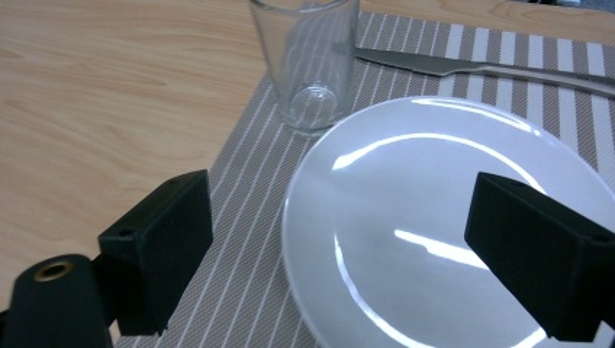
Query: In this photo, does the spot at column 232, row 89 lie less than 400 mm from the point the shot was taken from? Return JSON.
Result: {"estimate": true}
Query: please estimate depth for the grey-and-white striped woven placemat at column 247, row 218
Measure in mm. Return JSON.
Result: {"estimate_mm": 221}
Query: Would you say the silver table knife at column 464, row 67 sits under 600 mm away from the camera? Return JSON.
Result: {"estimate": true}
